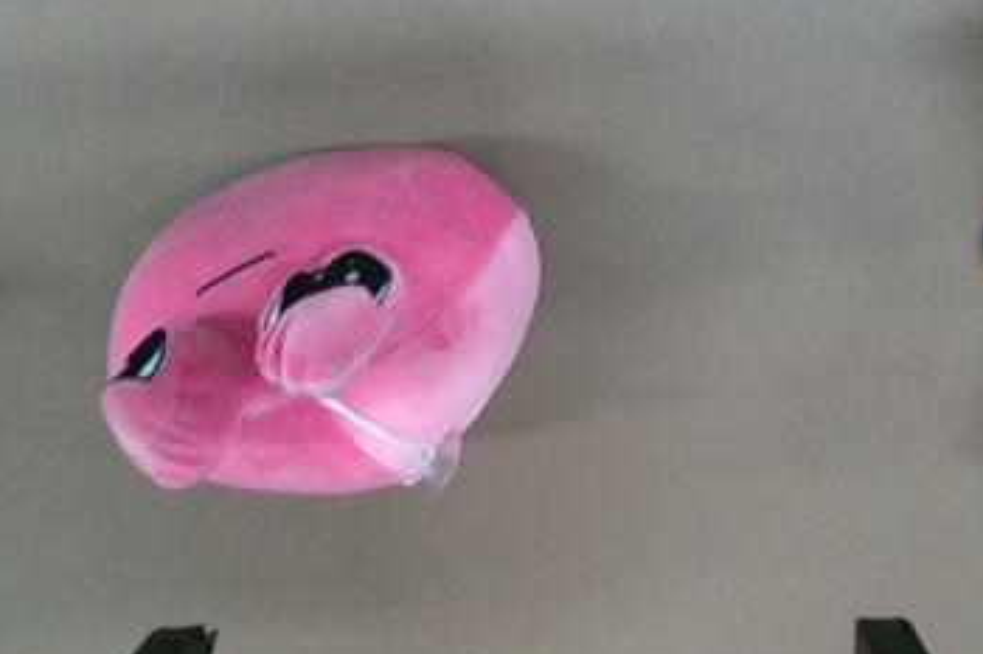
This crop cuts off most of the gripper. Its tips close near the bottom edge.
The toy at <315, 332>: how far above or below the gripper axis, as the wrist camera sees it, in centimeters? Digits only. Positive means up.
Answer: 0.9
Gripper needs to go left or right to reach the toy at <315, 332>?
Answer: left
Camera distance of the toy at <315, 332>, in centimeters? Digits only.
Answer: 35.5
